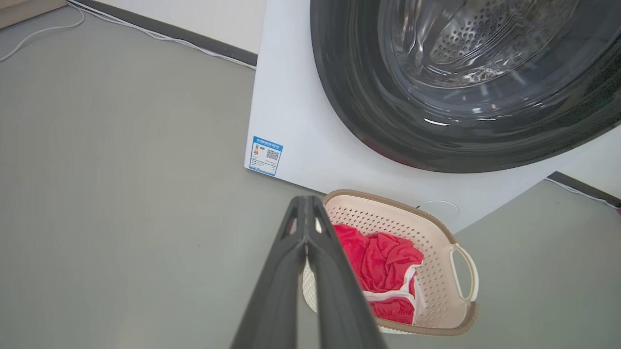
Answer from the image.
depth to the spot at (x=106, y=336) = 0.343 m
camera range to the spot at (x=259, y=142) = 0.521 m
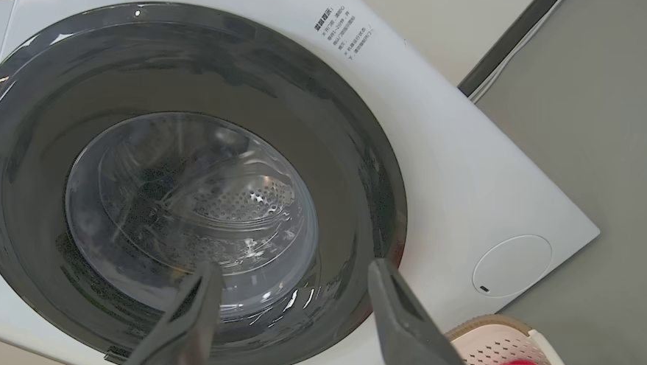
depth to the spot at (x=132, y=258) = 0.457 m
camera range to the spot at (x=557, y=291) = 0.537 m
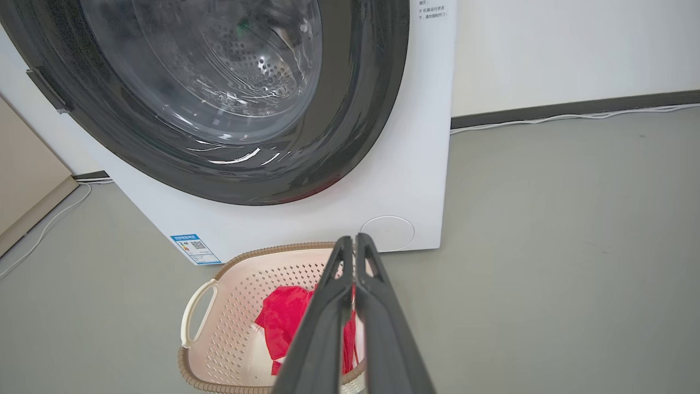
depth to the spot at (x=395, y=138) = 0.394 m
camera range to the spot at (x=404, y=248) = 0.575 m
